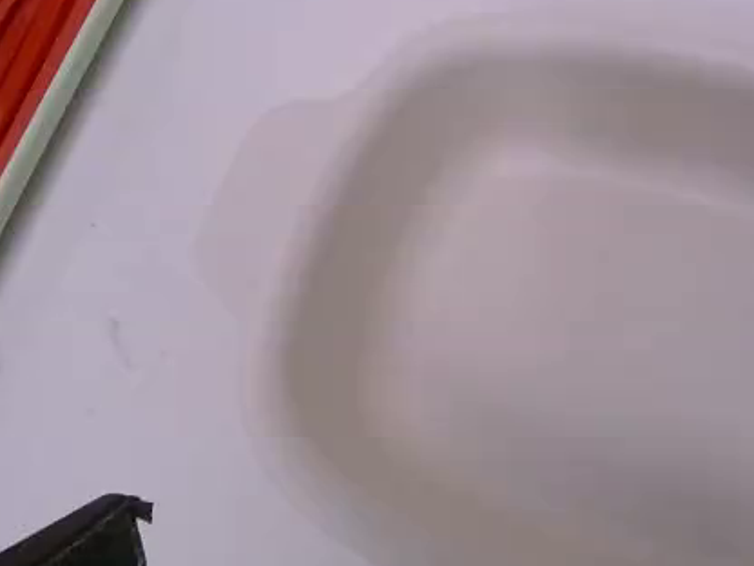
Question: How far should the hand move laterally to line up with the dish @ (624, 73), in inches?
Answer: Something like 1.5 in to the right.

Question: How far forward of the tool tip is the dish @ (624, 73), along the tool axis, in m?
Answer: Estimated 0.125 m.

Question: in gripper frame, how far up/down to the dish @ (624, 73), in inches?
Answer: The gripper should go 1.5 in up.

